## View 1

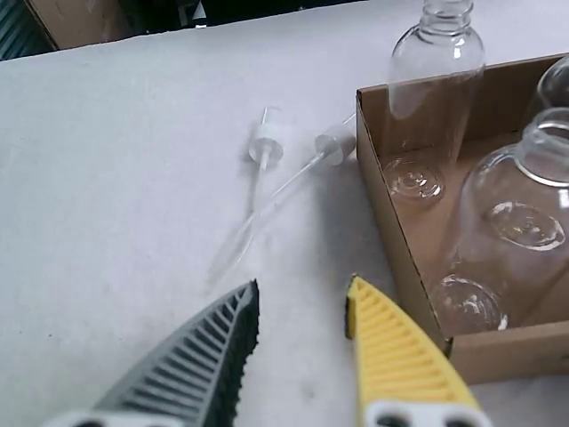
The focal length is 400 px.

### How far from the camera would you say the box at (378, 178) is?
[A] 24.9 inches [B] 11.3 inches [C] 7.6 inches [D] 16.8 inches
C

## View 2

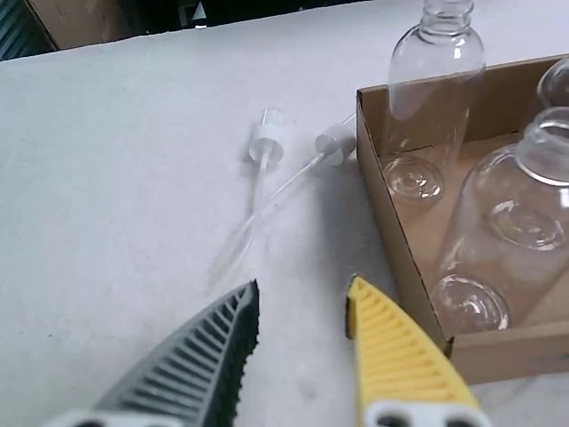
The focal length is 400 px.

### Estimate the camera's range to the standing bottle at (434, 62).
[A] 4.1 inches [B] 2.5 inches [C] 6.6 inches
C

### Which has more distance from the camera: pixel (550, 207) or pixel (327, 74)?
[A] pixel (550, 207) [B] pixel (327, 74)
B

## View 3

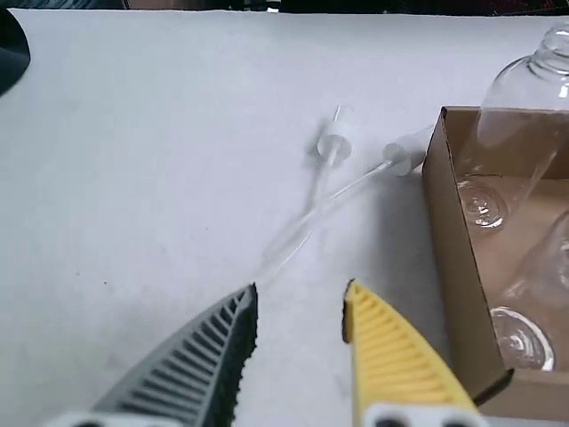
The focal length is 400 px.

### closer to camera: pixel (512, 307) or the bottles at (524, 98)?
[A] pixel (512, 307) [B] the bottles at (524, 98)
B

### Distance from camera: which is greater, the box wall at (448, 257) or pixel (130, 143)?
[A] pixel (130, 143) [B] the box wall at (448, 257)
A

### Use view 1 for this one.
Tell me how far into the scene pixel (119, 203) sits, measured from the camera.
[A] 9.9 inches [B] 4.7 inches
A

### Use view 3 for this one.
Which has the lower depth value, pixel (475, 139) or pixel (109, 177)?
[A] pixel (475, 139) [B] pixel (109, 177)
A

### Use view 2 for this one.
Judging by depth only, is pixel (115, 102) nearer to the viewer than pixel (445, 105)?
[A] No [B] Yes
A

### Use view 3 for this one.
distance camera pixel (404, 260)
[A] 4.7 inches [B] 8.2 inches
B

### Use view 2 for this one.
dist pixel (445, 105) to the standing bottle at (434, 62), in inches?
0.9 inches

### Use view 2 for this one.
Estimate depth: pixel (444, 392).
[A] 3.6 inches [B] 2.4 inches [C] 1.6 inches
A

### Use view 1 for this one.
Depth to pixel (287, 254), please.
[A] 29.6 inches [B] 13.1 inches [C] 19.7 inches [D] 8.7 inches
D

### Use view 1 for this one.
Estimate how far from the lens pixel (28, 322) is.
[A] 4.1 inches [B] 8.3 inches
B

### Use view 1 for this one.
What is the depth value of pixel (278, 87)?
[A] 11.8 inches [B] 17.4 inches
A

